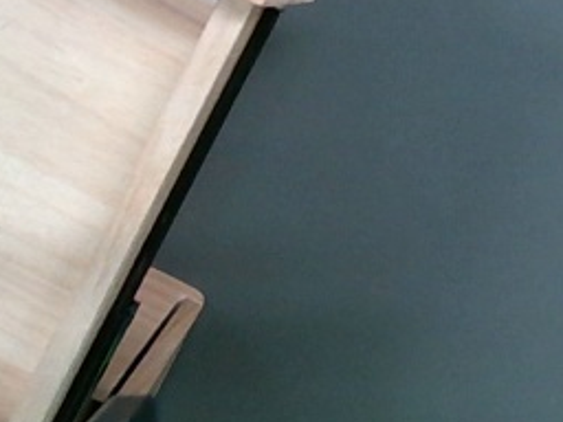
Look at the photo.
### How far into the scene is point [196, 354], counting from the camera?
71.6 cm

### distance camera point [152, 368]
59.7 cm

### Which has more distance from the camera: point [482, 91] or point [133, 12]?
point [482, 91]

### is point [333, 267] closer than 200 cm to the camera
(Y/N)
Y

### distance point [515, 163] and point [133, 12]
32.5 cm

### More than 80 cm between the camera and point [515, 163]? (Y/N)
N

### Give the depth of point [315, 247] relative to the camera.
67.1 cm

